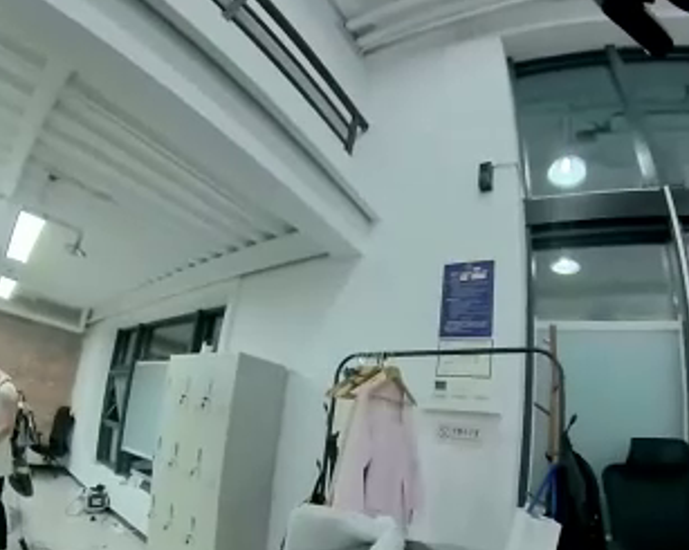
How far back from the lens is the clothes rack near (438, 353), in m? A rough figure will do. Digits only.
1.7
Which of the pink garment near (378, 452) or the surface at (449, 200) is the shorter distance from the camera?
pink garment near (378, 452)
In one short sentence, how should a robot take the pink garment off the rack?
Lift its hanger up and off the rail rather than tugging on the fabric.
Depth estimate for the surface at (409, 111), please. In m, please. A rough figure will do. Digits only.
2.9
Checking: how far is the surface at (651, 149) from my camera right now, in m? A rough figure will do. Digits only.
2.0
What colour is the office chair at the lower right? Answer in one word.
Black
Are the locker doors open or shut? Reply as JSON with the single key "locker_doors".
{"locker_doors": "shut"}
